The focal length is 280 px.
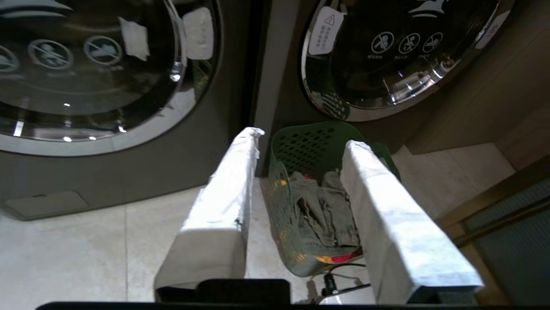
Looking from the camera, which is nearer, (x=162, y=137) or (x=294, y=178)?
(x=162, y=137)

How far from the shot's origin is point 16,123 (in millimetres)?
492

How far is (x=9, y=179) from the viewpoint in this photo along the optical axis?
0.599m

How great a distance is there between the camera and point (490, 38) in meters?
0.682

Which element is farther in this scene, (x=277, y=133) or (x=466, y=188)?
(x=466, y=188)

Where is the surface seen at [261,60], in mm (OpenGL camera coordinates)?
(-29, 207, -587)

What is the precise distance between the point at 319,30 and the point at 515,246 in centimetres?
74.2

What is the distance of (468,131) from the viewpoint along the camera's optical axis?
3.573ft

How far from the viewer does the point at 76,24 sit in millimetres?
395

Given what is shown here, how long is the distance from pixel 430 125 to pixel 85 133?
3.531 feet

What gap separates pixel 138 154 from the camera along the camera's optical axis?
26.17 inches

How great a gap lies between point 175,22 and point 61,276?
72.3 centimetres

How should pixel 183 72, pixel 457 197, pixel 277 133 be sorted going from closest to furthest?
pixel 183 72 → pixel 277 133 → pixel 457 197

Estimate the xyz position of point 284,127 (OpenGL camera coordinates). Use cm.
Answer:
(2.4, 8.1, -73.8)

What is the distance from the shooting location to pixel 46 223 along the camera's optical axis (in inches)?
30.96

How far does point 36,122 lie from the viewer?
19.83 inches

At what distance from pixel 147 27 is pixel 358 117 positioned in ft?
1.801

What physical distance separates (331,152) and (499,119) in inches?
28.78

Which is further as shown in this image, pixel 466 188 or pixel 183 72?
pixel 466 188

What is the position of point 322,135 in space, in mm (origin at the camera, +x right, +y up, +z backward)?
(134, 66, -805)

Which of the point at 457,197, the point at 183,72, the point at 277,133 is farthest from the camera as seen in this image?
the point at 457,197

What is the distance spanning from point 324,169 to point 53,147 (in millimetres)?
717

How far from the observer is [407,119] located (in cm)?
91.3
